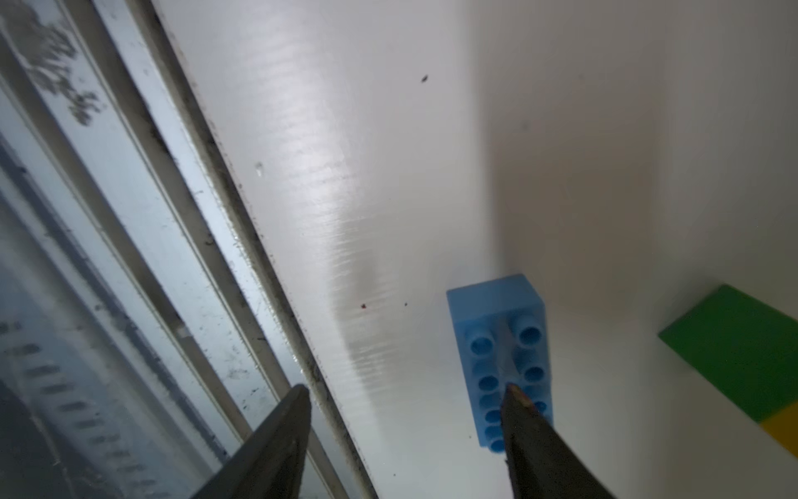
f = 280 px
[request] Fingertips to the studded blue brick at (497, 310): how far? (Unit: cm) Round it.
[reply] 4 cm.
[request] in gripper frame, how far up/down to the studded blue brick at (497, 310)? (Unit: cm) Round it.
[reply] Up by 3 cm.
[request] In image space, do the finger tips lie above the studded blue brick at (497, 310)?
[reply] No.
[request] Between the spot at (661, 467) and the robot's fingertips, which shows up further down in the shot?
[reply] The spot at (661, 467).
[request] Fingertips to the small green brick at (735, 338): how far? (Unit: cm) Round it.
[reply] 12 cm.
